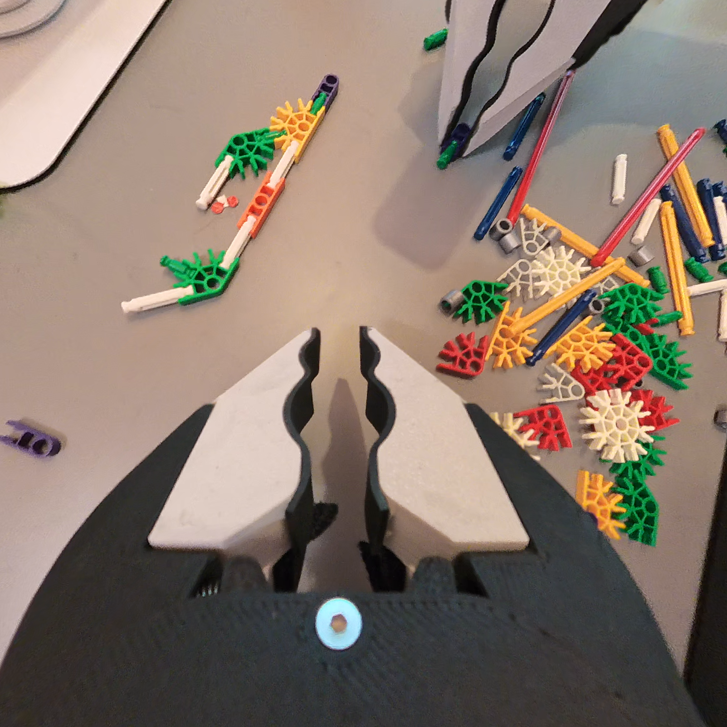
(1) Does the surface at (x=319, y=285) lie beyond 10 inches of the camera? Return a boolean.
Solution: False
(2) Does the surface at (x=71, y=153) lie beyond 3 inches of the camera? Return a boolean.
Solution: True
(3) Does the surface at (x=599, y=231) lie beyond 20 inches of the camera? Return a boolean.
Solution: False
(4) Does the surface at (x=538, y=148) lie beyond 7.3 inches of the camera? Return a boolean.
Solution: True
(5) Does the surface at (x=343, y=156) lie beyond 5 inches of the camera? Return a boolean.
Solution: True
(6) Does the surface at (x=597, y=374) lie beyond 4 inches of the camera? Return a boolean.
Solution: True
